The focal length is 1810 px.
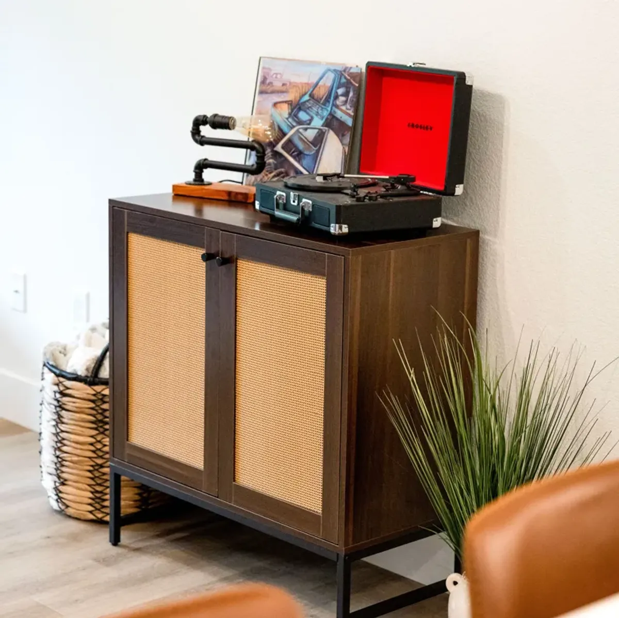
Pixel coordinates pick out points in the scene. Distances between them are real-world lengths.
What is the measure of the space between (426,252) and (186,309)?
0.67 metres

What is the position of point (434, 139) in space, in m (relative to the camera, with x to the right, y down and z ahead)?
(0.28, -0.38, 4.04)

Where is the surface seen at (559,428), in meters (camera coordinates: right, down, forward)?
(0.53, 0.25, 3.84)

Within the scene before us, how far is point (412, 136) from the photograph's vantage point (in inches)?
162

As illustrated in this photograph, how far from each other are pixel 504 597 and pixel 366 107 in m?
2.58

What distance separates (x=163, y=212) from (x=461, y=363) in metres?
0.77

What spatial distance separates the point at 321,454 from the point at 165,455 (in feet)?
2.35

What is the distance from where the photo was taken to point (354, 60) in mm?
4368

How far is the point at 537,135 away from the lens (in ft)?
12.5

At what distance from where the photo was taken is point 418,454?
12.5ft

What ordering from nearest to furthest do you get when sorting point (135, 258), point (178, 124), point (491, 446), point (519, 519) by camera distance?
point (519, 519) → point (491, 446) → point (135, 258) → point (178, 124)

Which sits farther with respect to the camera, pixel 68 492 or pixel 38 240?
pixel 38 240

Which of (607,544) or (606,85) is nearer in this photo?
(607,544)

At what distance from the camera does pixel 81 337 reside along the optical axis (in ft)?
16.5

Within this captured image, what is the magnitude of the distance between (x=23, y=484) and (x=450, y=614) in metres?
2.05

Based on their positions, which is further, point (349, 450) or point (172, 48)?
point (172, 48)

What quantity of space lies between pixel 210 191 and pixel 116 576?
3.16 ft

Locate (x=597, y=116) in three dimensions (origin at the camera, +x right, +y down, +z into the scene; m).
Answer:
(0.58, -0.39, 3.64)

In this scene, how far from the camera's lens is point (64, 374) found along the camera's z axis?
4752mm

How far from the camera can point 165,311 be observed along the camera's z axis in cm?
424

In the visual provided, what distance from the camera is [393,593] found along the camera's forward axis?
14.2 feet

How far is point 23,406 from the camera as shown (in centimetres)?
616

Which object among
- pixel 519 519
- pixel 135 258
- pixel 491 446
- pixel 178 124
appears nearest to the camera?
pixel 519 519
